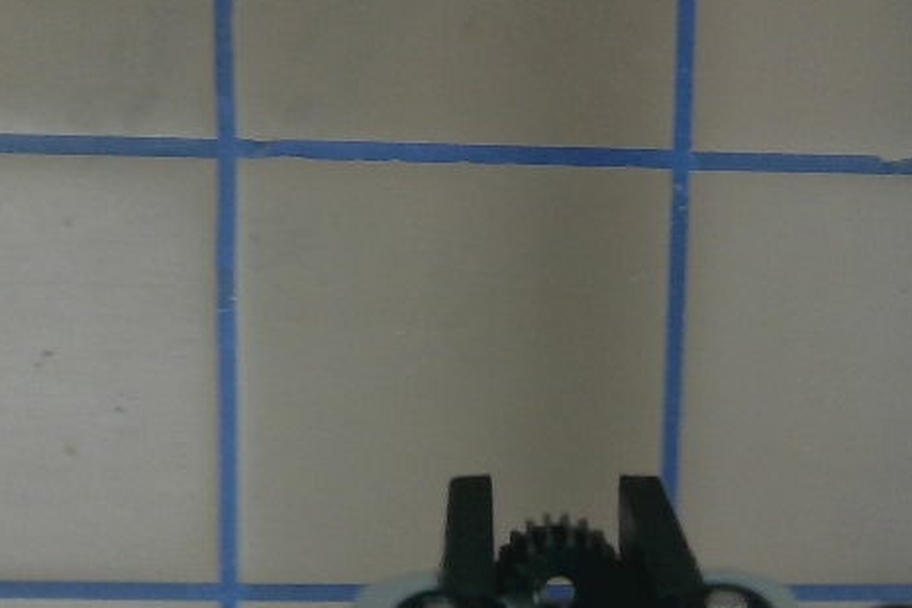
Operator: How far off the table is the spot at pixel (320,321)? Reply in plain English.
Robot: It's 0.0 in up.
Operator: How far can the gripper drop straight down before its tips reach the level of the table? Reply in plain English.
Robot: The drop is 12.7 in.
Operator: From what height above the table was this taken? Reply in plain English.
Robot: It's 18.8 in up.
